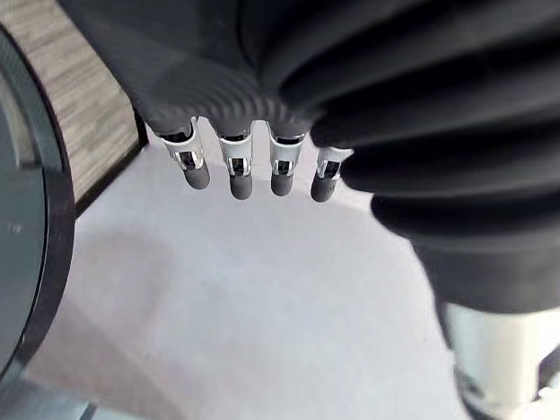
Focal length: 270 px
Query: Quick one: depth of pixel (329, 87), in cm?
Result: 6.9 cm
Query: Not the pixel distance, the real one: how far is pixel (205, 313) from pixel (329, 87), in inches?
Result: 29.9 in
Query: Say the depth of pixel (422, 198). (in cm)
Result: 9.4 cm
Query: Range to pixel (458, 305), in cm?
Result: 13.1 cm
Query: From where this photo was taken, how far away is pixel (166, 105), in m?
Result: 0.094 m
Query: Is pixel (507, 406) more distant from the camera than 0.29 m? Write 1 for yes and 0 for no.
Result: 0
